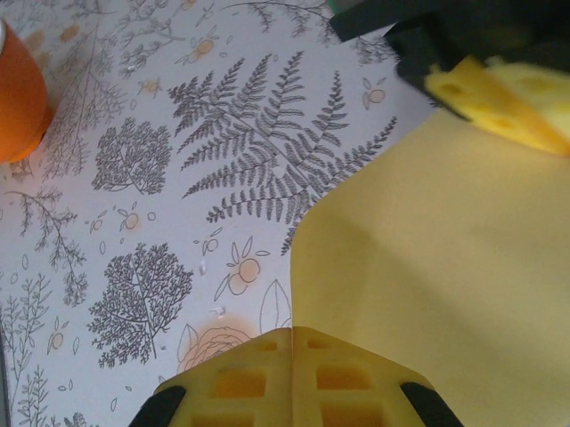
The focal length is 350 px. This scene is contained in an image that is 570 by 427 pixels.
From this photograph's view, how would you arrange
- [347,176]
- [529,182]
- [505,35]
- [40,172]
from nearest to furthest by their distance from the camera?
[505,35] → [529,182] → [347,176] → [40,172]

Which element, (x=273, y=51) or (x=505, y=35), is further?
(x=273, y=51)

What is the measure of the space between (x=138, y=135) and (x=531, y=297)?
0.217m

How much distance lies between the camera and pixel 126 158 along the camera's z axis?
21.4 centimetres

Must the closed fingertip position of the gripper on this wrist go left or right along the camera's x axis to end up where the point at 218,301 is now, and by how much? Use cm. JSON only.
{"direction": "left", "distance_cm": 3.2}

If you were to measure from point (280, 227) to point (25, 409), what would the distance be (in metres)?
0.158

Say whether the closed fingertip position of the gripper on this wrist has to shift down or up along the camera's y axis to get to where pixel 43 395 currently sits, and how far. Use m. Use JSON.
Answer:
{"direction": "down", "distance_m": 0.055}

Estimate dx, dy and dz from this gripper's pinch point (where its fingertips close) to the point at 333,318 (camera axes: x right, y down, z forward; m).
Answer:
(0.017, 0.005, 0.043)

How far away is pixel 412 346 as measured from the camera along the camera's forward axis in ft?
0.399

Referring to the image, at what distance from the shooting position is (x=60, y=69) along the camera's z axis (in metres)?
0.288

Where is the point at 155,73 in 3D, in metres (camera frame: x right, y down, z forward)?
(-0.090, -0.096, 0.236)

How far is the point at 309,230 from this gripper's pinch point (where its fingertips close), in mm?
65

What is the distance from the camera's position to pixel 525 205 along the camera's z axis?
0.119 meters

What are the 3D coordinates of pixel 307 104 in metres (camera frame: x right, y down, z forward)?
(0.010, -0.055, 0.177)

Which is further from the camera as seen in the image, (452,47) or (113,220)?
(113,220)

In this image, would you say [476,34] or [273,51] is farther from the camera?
[273,51]

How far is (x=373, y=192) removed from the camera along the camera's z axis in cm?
14.6

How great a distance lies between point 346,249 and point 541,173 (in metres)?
0.074

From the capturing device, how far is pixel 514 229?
0.119 m

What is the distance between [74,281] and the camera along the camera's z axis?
19.2cm

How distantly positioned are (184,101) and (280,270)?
12.8 centimetres

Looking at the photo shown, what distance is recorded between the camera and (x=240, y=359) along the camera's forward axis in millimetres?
73

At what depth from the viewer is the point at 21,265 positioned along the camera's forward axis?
21.4 centimetres

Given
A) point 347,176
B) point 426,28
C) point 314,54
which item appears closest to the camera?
point 426,28

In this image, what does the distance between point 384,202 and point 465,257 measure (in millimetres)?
37

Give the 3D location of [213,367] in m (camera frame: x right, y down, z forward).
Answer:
(-0.015, 0.031, 0.070)

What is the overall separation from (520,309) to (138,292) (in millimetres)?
162
